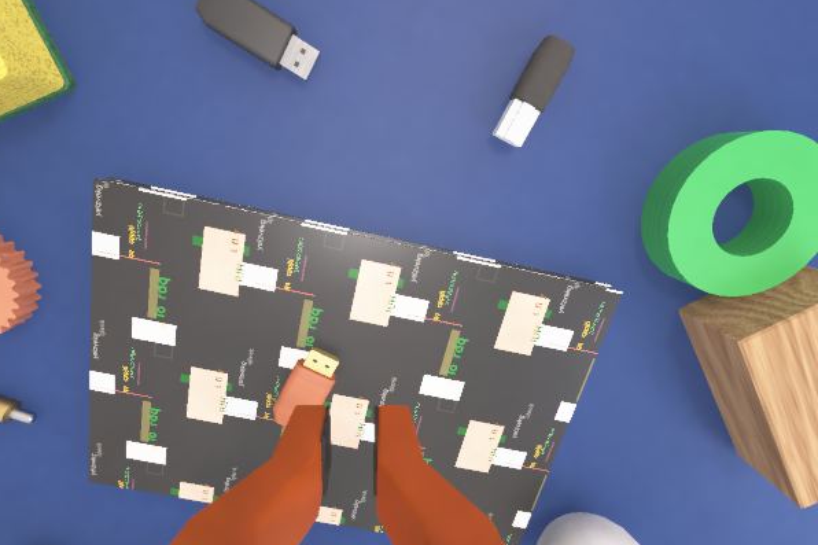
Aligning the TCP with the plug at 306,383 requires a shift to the left.
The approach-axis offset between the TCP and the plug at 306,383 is 6.3 centimetres.
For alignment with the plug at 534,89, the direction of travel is right.
